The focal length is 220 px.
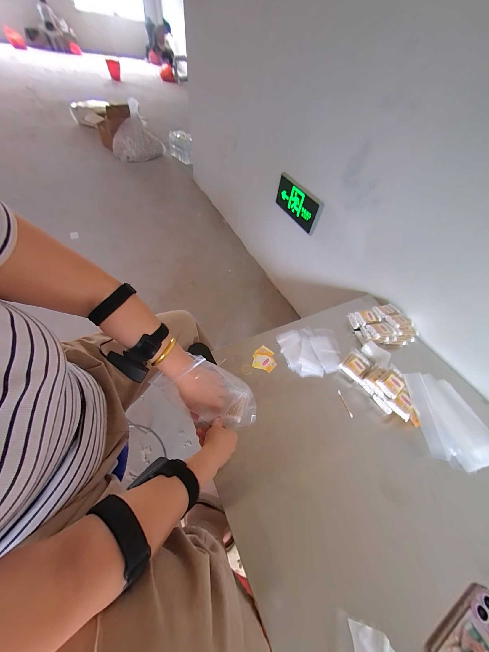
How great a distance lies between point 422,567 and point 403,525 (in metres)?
0.06

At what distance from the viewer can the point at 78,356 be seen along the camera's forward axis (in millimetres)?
452

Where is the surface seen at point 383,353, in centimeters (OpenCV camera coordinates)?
(41.6, 8.5, 65.6)

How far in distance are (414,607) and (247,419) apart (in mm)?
413

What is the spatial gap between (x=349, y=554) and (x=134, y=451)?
770mm

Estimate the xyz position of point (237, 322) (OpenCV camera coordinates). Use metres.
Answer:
(-0.047, -0.017, 1.333)

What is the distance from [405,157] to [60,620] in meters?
1.11

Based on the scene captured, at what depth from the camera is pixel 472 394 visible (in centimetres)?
64.4

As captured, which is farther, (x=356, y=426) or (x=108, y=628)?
(x=356, y=426)

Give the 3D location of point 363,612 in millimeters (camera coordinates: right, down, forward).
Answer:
(199, 482, 365)

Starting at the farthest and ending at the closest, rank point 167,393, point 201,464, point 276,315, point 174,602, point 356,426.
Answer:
point 276,315, point 167,393, point 356,426, point 201,464, point 174,602

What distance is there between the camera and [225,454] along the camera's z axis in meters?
0.40

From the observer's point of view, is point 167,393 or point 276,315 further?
point 276,315

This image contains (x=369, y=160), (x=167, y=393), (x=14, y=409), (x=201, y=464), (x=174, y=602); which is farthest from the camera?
(x=167, y=393)

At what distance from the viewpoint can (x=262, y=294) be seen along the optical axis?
1.43 meters

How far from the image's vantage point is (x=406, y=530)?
1.422 feet

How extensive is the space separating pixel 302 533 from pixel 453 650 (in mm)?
259

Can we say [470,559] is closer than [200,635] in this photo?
No

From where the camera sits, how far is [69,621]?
176 mm

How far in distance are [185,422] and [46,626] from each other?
0.79 m

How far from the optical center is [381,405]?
0.58 m

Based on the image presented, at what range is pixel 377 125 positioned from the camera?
620 mm

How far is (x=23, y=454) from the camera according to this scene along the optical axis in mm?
182
